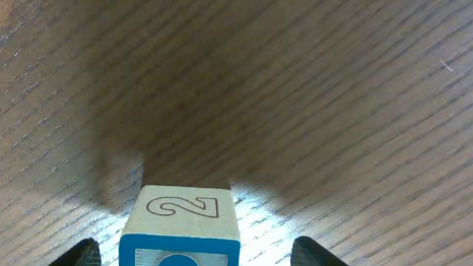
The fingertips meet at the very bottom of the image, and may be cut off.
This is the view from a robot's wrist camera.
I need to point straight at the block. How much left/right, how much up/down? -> 0.2 cm to the left, 1.8 cm up
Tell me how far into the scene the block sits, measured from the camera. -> about 7.7 cm
